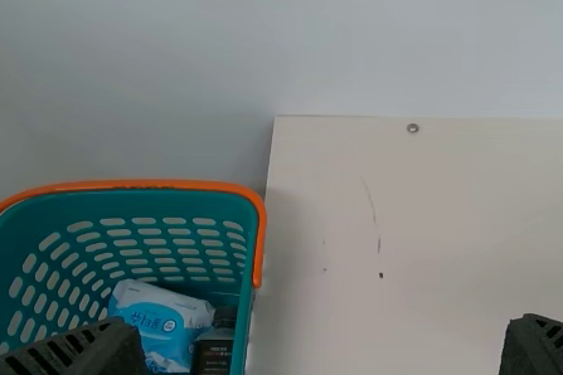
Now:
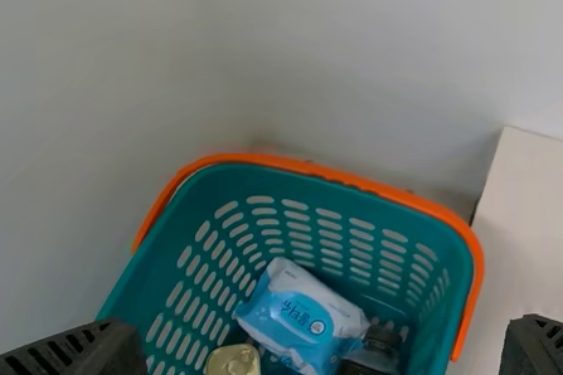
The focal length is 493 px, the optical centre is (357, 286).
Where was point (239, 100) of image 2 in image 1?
[51, 158]
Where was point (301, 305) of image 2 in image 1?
[150, 312]
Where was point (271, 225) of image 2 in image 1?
[101, 250]
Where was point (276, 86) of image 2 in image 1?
[79, 136]
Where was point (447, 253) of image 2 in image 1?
[243, 217]
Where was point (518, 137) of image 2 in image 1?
[288, 122]
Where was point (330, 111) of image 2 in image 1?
[135, 146]
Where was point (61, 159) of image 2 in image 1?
out of view
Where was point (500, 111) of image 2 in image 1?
[267, 105]
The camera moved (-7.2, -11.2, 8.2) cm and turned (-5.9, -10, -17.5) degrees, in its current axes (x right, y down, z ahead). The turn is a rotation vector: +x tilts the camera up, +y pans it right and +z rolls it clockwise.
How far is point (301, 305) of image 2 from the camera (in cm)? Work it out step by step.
Match in image 1: (150, 312)
Lens distortion: small
With the camera's turn undone = (150, 312) rotated by (5.9, 10, 17.5) degrees = (252, 214)
Disparity in y = 214 - 305 = -91 px
Pixels from centre = 214 - 286 = -72 px
Depth = (focal length * move down - pixels from centre * move ahead) / disparity = (493 * (-11.2) - (-72) * 8.2) / (-91) = (-5521.6 - (-590.4)) / (-91) = -4931.2 / (-91) = 54.2 cm
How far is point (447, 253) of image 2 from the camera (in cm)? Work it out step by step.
Match in image 1: (243, 217)
Lens distortion: small
With the camera's turn undone = (243, 217) rotated by (5.9, 10, 17.5) degrees = (362, 149)
Disparity in y = 149 - 253 = -104 px
Pixels from centre = 149 - 286 = -137 px
Depth = (focal length * move down - pixels from centre * move ahead) / disparity = (493 * (-11.2) - (-137) * 8.2) / (-104) = (-5521.6 - (-1123.4)) / (-104) = -4398.2 / (-104) = 42.3 cm
